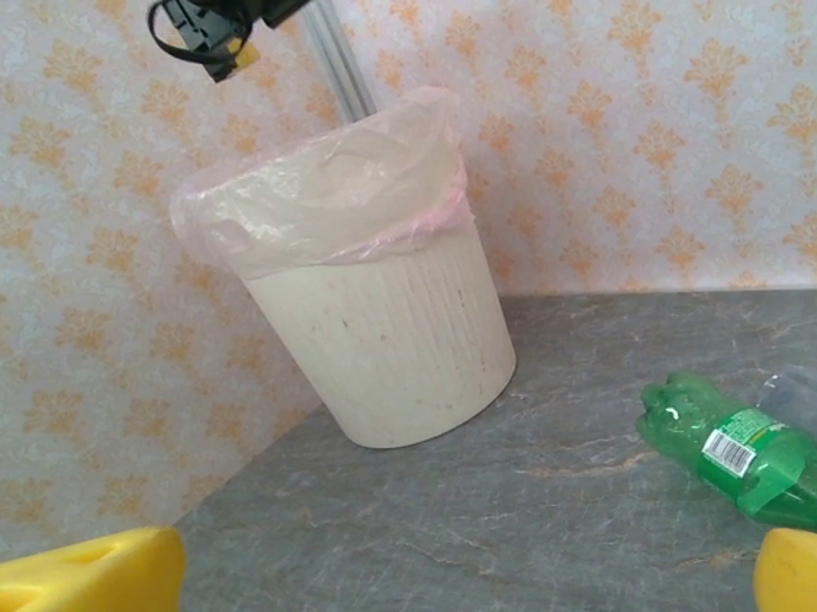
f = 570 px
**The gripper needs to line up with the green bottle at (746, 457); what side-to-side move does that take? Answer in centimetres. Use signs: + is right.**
+16.5

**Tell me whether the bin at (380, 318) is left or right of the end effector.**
left

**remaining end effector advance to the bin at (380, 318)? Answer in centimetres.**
40.1

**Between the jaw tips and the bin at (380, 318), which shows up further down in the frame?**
the jaw tips

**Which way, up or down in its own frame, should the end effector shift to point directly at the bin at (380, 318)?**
down

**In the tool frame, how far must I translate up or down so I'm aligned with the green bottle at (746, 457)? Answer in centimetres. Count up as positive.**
-13.7

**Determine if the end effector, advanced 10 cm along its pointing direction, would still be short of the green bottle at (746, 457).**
yep

